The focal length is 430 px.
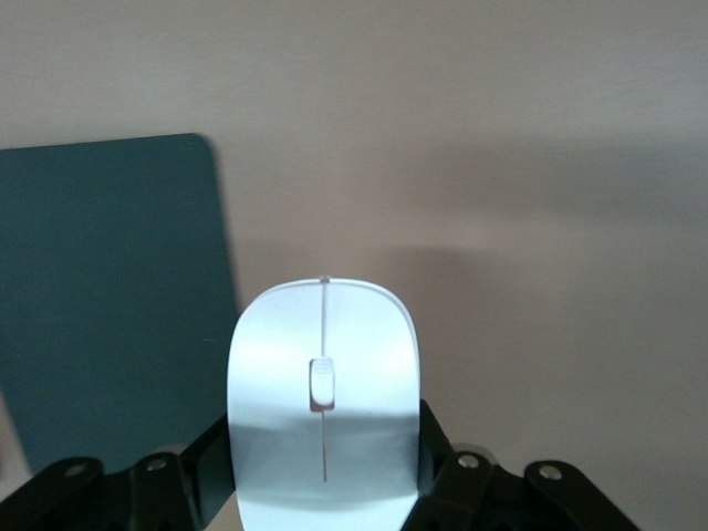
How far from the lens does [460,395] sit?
22.6 cm

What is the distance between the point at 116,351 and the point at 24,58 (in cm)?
15.2

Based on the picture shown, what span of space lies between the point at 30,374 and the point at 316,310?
0.744 ft

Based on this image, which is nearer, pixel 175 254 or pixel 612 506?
pixel 612 506

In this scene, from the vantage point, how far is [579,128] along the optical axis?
18.4cm

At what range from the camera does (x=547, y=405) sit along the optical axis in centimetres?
22.2

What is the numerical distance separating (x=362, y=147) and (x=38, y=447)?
27.3 centimetres

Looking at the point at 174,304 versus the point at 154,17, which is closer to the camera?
the point at 154,17

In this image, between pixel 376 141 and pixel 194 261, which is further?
pixel 194 261

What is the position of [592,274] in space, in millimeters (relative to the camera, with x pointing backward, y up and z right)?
(-201, -2, 111)

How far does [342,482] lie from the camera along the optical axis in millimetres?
132

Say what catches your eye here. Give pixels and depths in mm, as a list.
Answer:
- mouse (323, 403): 127 mm

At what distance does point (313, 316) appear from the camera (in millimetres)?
125

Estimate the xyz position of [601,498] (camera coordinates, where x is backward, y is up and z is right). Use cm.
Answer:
(-9.8, -5.3, 5.6)

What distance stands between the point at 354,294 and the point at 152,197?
14.1cm

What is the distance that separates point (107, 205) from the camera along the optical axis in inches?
8.51

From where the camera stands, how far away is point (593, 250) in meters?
0.197

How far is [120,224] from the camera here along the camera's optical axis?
218 mm
